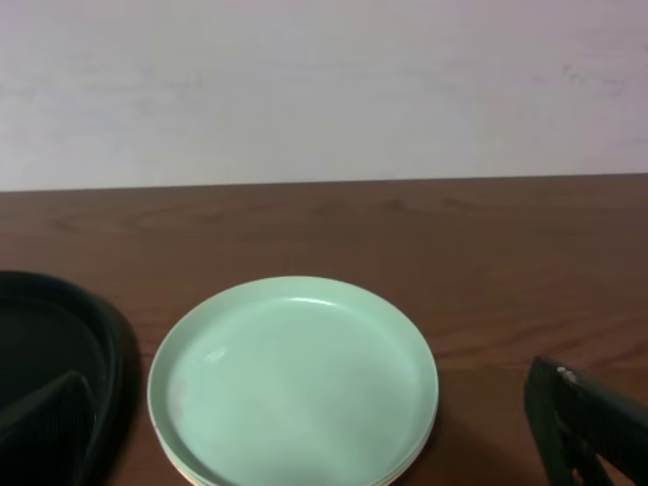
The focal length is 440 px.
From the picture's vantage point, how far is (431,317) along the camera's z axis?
0.375 metres

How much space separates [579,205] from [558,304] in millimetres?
219

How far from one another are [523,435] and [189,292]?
0.289 metres

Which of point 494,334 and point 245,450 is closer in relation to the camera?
point 245,450

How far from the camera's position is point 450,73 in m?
0.554

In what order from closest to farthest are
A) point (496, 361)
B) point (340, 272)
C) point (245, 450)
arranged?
point (245, 450), point (496, 361), point (340, 272)

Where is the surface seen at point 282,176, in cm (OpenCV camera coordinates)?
(-5.9, -9.5, 62.0)

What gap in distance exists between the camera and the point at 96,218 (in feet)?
1.757

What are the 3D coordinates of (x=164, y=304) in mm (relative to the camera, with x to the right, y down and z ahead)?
(-145, 56, 388)

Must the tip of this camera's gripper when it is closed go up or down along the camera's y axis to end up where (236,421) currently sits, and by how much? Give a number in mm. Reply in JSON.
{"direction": "down", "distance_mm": 79}

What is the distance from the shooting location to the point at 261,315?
35.2 cm

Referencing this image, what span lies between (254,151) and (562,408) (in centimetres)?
55.8

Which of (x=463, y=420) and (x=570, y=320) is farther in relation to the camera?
(x=570, y=320)

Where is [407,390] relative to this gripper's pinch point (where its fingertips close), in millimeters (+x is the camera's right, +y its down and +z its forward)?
(61, 64, 201)

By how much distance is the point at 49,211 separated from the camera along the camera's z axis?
55.6cm

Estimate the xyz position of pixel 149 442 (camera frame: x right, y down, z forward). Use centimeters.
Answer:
(-11.1, 12.6, 27.0)

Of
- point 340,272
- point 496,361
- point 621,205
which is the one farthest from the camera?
point 621,205

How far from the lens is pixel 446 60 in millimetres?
545

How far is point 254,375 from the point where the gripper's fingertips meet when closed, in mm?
223

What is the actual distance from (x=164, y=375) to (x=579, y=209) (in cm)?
50.5

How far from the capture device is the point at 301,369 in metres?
0.313

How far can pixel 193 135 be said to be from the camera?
586 millimetres

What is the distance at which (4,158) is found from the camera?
59.5 cm

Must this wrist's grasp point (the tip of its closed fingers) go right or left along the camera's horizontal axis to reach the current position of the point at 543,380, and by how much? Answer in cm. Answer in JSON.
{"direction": "right", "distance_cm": 5.1}

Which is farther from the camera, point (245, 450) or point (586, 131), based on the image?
point (586, 131)

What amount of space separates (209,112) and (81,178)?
22.2cm

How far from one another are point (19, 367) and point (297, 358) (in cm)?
21.0
